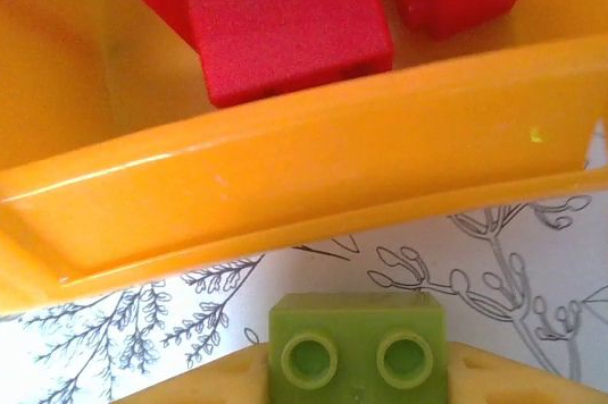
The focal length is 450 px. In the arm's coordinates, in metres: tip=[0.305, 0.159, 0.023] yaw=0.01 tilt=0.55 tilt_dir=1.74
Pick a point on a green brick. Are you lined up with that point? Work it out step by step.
Green brick: pixel (357, 379)
Where the gripper would land: (356, 364)
Gap right in the picture ~ 0.002 m
Gap up in the picture ~ 0.002 m
Picture right, in the arm's axes = (cos(yaw), sin(yaw)) = (cos(0.01), sin(0.01)) = (1.000, 0.010)
Picture up, in the arm's axes = (-sin(yaw), cos(yaw)) = (-0.010, 1.000)
Move = gap right * picture right + gap up * picture up = 0.002 * (1.000, 0.010) + 0.002 * (-0.010, 1.000) = (0.002, 0.002) m
Goal = tip + move = (0.305, 0.159) + (0.002, 0.002) = (0.307, 0.161) m
Distance to move = sqrt(0.002**2 + 0.002**2) = 0.003 m
Lined up (within 0.02 m)? 0.003 < 0.02, so yes
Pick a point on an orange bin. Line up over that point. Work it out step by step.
Orange bin: pixel (326, 174)
Where the gripper would land: (356, 364)
Gap right in the picture ~ -0.001 m
Gap up in the picture ~ 0.036 m
Picture right, in the arm's axes = (cos(yaw), sin(yaw)) = (cos(0.01), sin(0.01)) = (1.000, 0.010)
Picture up, in the arm's axes = (-sin(yaw), cos(yaw)) = (-0.010, 1.000)
Move = gap right * picture right + gap up * picture up = -0.001 * (1.000, 0.010) + 0.036 * (-0.010, 1.000) = (-0.001, 0.036) m
Goal = tip + move = (0.305, 0.159) + (-0.001, 0.036) = (0.304, 0.195) m
Distance to move = sqrt((-0.001)**2 + 0.036**2) = 0.036 m
Lined up before the move (within 0.02 m)? 0.036 >= 0.02, so no
